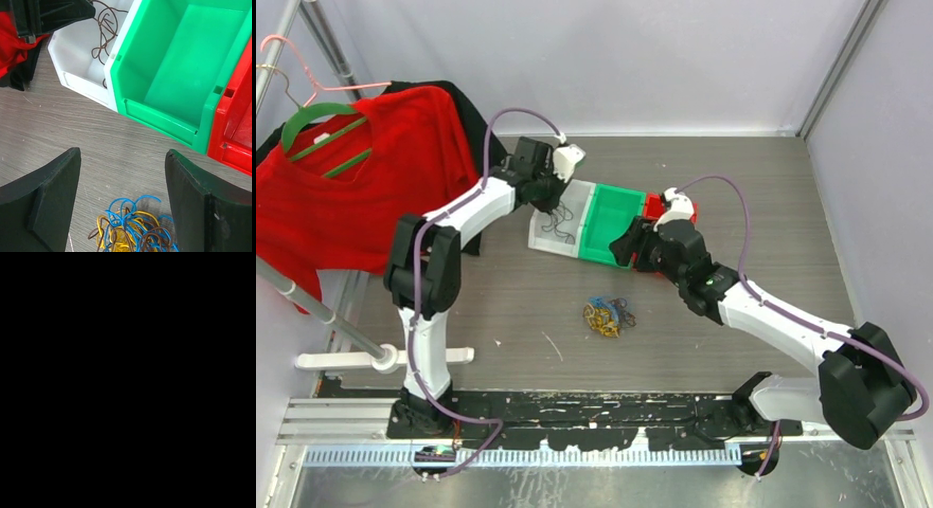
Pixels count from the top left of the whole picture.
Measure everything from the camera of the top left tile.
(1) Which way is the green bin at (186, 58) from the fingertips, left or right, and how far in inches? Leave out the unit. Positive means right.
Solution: +3.2
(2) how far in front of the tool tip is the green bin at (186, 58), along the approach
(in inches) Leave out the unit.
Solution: 6.8
